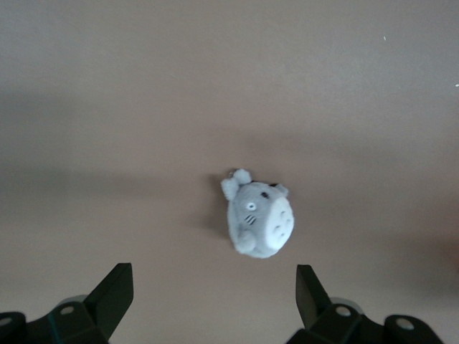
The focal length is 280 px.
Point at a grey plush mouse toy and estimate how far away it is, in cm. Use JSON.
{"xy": [260, 214], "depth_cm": 32.4}
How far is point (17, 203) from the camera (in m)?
0.34
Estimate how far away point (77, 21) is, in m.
0.29
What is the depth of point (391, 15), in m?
0.34
